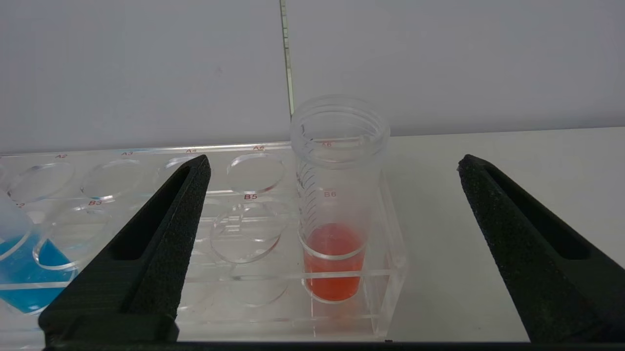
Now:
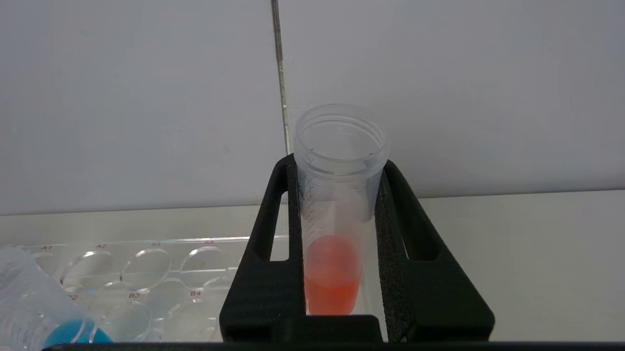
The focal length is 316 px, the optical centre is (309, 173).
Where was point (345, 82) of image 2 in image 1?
out of view
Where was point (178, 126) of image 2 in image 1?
[159, 38]
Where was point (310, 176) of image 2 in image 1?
moved
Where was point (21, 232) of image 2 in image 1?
out of view
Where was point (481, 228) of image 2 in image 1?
[505, 166]
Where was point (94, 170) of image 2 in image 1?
[66, 99]
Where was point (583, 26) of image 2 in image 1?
out of view
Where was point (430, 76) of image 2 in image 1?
out of view
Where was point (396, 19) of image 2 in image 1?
out of view
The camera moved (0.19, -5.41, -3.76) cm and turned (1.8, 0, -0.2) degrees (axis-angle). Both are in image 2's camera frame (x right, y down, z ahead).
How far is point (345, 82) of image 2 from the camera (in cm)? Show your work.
In image 1: out of view, so can't triangulate
Estimated depth ≈ 26.0 cm
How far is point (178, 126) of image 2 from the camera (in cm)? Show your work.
In image 1: (159, 38)
Lens distortion: small
Without the rotation = (159, 38) rotated by (-1.8, 0, 0.2) degrees = (161, 49)
Parallax in y = 49 - 126 = -77 px
Pixels from centre = 49 - 173 = -124 px
Depth = (focal length × move down - pixels from centre × move ahead) / parallax = (316 × (-5.41) - (-124) × (-3.76)) / (-77) = (-1709.56 - 466.24) / (-77) = -2175.8 / (-77) = 28.3 cm
